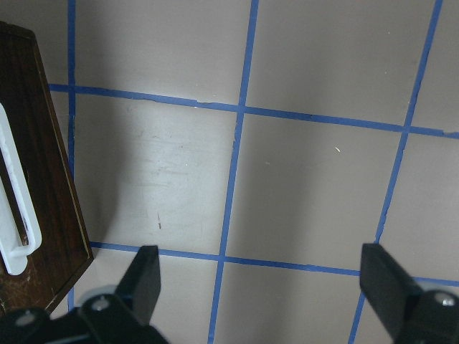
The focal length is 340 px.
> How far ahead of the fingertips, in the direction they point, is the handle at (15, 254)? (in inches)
6.5 in
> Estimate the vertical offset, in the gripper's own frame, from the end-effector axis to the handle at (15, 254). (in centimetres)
8.3 cm down
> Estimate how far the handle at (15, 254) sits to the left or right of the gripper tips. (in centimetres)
24.1 cm to the left
